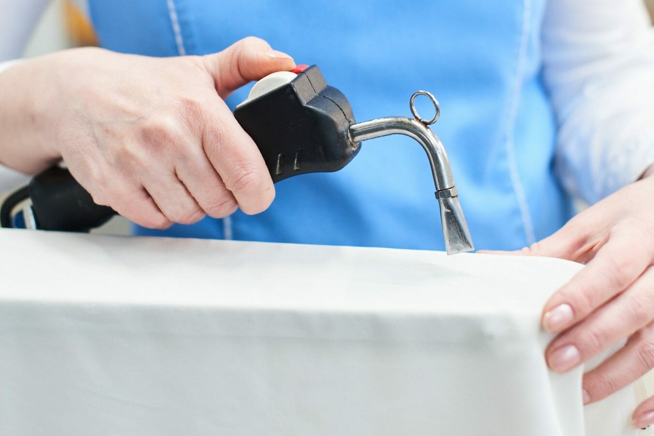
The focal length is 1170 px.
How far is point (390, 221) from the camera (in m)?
0.737
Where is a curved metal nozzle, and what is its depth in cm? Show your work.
Position in the image: (436, 162)
Endpoints: (395, 118), (473, 249)
Apparent size = √((473 - 395)² + (249 - 118)²) = 152 px
True size ≈ 8.0 cm
Distance from the camera = focal length · true size / apparent size = 1170 · 8.0 / 152 = 61.6 cm
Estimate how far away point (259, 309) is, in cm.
57.1
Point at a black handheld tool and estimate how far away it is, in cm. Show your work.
Position in the image: (282, 144)
Endpoints: (4, 203), (430, 133)
Apparent size = √((430 - 4)² + (203 - 133)²) = 432 px
True size ≈ 23.0 cm
Distance from the camera = focal length · true size / apparent size = 1170 · 23.0 / 432 = 62.3 cm
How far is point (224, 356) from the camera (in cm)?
58.0
